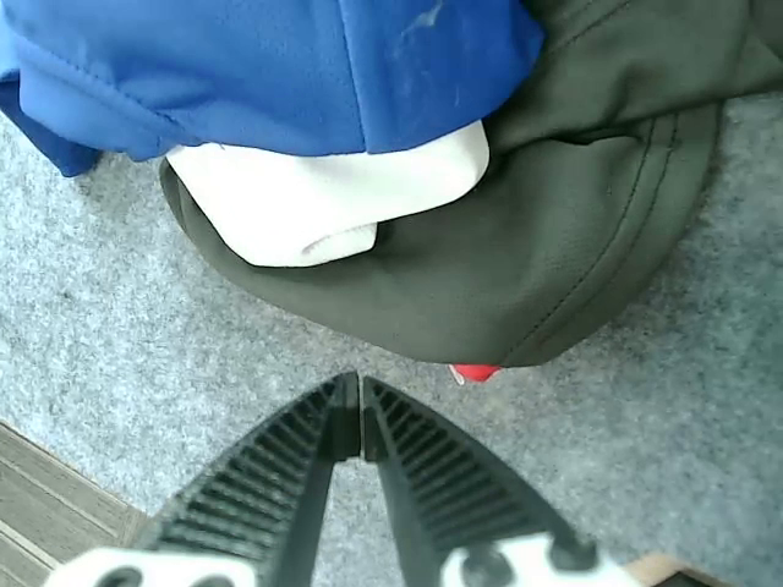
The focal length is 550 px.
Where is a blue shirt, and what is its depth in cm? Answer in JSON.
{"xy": [307, 60], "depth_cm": 12.2}
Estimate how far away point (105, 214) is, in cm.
25.9
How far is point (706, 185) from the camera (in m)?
0.176
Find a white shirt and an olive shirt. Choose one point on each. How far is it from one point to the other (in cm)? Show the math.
White shirt: pixel (319, 197), depth ≈ 15.7 cm
Olive shirt: pixel (538, 245), depth ≈ 15.8 cm
Gap in the image plane ≈ 6.4 cm
Depth gap = 15.8 - 15.7 = 0.1 cm
Total distance = √(gap in the image plane² + depth gap²) = √(6.4² + 0.1²) = 6.4 cm
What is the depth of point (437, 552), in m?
0.081
